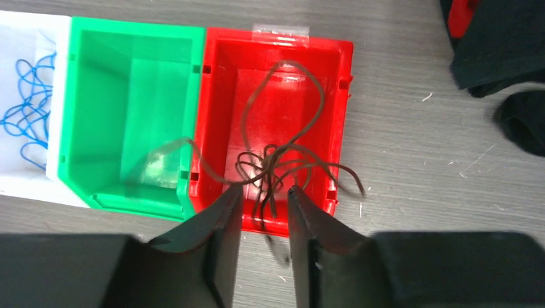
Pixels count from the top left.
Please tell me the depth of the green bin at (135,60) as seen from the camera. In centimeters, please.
31.0 cm
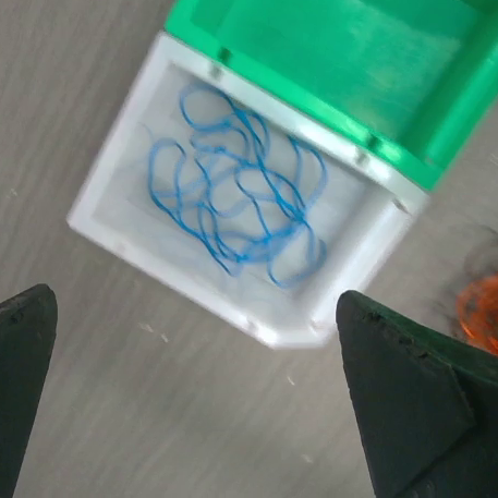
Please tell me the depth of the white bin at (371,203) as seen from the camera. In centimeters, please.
30.3 cm
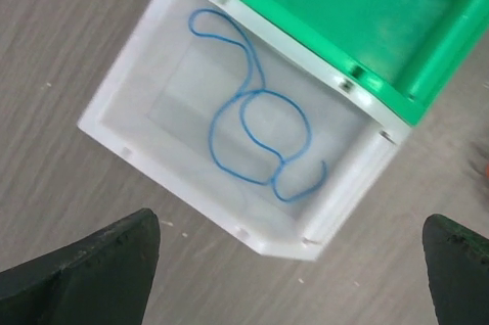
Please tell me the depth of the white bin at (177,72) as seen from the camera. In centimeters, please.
33.9 cm
